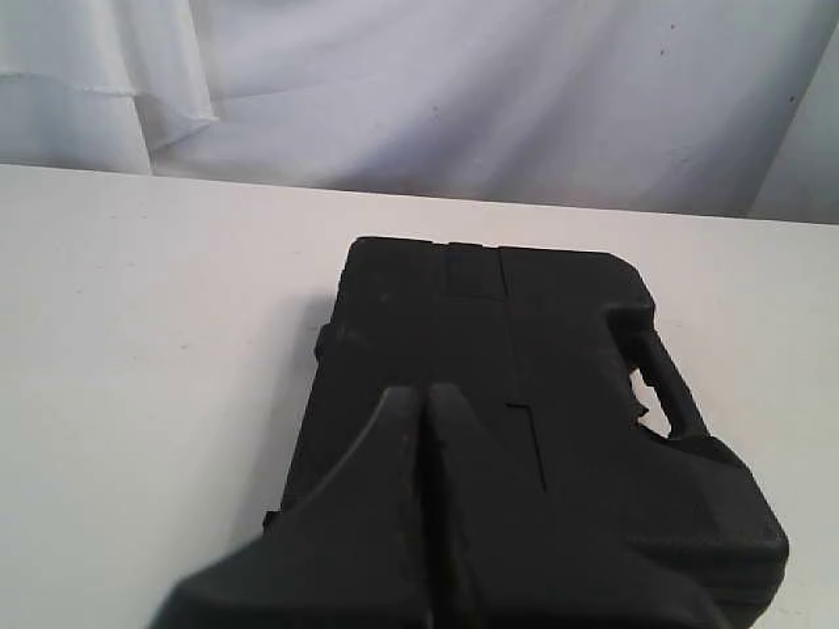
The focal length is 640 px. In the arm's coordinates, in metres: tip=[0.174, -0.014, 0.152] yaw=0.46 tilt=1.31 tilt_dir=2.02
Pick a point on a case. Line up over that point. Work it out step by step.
Case: pixel (551, 341)
Spot straight below the gripper: below the image
Error right in the image ≈ 0.080 m
Error up in the image ≈ 0.189 m
Image right, in the arm's axes = (cos(yaw), sin(yaw)) = (cos(0.46), sin(0.46)) = (0.896, 0.444)
Image up, in the arm's axes = (-sin(yaw), cos(yaw)) = (-0.444, 0.896)
Move = error right × image right + error up × image up = 0.080 × (0.896, 0.444) + 0.189 × (-0.444, 0.896) = (-0.012, 0.205) m
Target = tip + move = (0.174, -0.014) + (-0.012, 0.205) = (0.162, 0.191) m
Length of the move = √((-0.012)² + 0.205²) = 0.205 m
Already lined up (within 0.02 m)? 0.205 ≥ 0.02, so no
